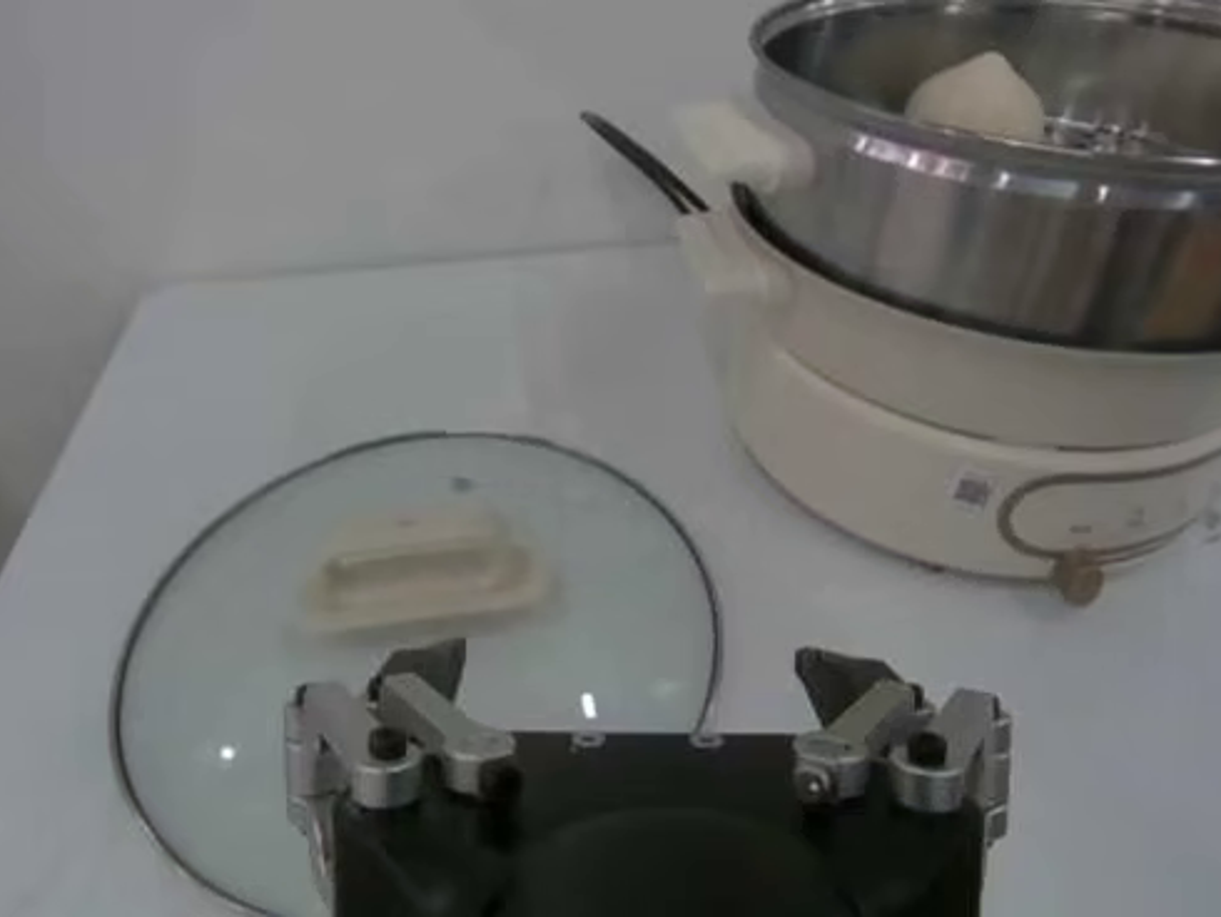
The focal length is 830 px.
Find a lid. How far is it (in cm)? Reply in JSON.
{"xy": [544, 559], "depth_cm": 39.1}
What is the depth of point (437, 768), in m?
0.152
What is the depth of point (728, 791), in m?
0.148
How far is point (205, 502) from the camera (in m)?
0.453
